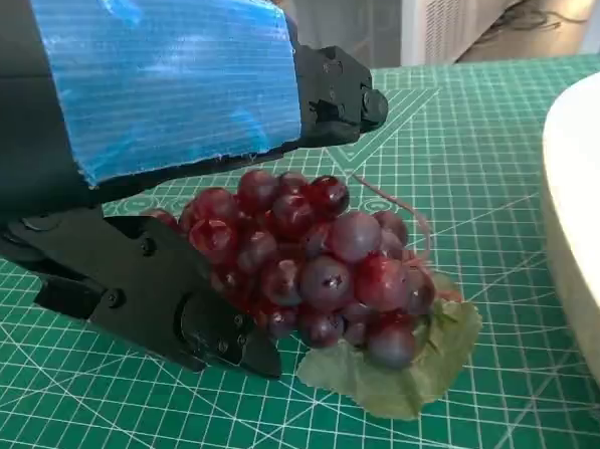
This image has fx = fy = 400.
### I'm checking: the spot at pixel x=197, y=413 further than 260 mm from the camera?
nope

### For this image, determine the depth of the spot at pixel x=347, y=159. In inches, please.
10.4 in or so.

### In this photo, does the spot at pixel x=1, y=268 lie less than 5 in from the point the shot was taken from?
nope

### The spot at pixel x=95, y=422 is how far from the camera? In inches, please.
6.4 in from the camera.

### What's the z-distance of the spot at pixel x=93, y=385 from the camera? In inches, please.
Looks like 6.9 in.

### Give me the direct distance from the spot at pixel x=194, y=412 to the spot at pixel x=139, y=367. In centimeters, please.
It comes to 3.8 cm.

